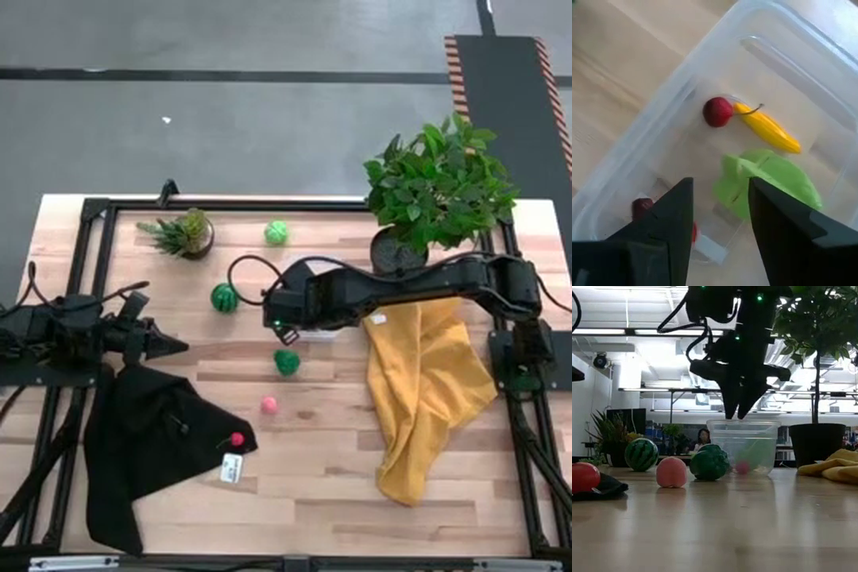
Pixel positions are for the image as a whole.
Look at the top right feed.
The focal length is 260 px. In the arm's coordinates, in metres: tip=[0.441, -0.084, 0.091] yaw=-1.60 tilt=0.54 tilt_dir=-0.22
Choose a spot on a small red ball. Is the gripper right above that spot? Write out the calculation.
Small red ball: pixel (717, 111)
Spot straight below the gripper: (697, 188)
Error right in the picture ≈ 0.013 m
Error up in the picture ≈ 0.057 m
Picture right, in the arm's axes = (cos(yaw), sin(yaw)) = (cos(-1.60), sin(-1.60)) = (-0.029, -1.000)
Picture up, in the arm's axes = (-sin(yaw), cos(yaw)) = (1.000, -0.029)
Move = error right × picture right + error up × picture up = 0.013 × (-0.029, -1.000) + 0.057 × (1.000, -0.029) = (0.057, -0.015) m
Goal = tip + move = (0.441, -0.084) + (0.057, -0.015) = (0.498, -0.099) m
Distance to move = √(0.057² + (-0.015)²) = 0.059 m
Lined up (within 0.02 m)? 0.059 ≥ 0.02, so no
